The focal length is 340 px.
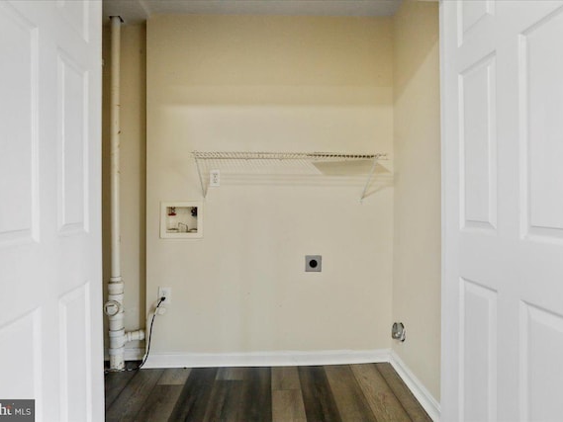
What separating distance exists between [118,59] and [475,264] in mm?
2470

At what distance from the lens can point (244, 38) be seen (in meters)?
2.40

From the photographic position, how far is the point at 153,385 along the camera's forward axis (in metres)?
2.11

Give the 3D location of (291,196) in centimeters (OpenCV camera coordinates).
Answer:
(7, -11, 242)

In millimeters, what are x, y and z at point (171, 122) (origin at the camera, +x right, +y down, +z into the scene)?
(-770, -625, 2380)

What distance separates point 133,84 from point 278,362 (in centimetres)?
224

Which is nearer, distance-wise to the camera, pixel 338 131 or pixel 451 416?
pixel 451 416

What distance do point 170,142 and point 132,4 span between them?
90 cm

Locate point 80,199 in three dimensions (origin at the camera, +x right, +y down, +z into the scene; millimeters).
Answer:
(-722, -43, 1221)

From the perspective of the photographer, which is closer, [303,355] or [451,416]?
[451,416]

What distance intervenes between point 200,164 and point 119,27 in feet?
3.61

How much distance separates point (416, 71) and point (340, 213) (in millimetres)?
1026

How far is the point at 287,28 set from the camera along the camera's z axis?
2.41 m

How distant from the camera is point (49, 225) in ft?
3.36

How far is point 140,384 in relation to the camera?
213cm

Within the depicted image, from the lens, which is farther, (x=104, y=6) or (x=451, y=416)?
(x=104, y=6)

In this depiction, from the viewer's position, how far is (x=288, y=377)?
7.29 ft

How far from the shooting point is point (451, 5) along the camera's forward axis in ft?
4.36

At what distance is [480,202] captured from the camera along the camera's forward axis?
115 centimetres

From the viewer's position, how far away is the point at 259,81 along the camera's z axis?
240 centimetres

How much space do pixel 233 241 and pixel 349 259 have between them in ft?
2.78
